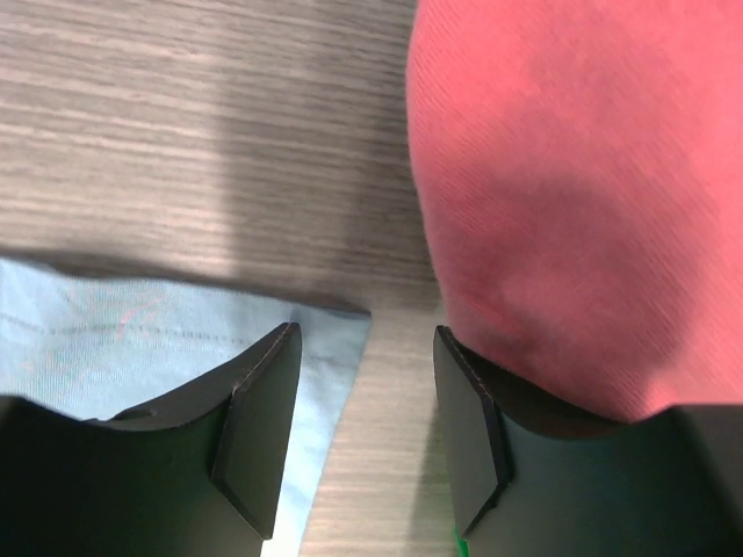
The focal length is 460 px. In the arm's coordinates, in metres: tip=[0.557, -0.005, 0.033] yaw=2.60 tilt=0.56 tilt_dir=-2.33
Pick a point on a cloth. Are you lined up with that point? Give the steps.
Cloth: pixel (91, 348)
Where the gripper would land: (360, 318)
Offset right in the picture ≈ -0.091 m
Offset up in the picture ≈ -0.007 m
Picture right, in the arm's axes = (cos(yaw), sin(yaw)) = (cos(2.60), sin(2.60)) = (-0.857, 0.516)
Picture up, in the arm's axes = (-sin(yaw), cos(yaw)) = (-0.516, -0.857)
Move = offset right × picture right + offset up × picture up = -0.091 × (-0.857, 0.516) + (-0.007) × (-0.516, -0.857) = (0.082, -0.041) m
Target = tip + move = (0.557, -0.005) + (0.082, -0.041) = (0.639, -0.046) m
Distance to move = √(0.082² + (-0.041)²) = 0.092 m
Lined up (within 0.02 m)? 0.092 ≥ 0.02, so no
